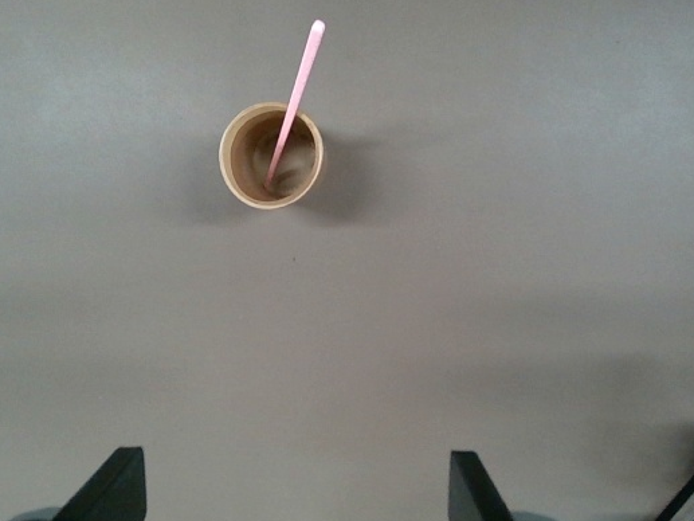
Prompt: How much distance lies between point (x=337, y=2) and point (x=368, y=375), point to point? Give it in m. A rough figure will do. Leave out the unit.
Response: 0.38

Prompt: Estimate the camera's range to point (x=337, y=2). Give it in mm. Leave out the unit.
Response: 503

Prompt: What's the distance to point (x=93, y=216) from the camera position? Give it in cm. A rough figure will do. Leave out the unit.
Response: 54

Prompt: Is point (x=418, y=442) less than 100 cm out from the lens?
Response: yep

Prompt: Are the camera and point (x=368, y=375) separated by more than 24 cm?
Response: yep

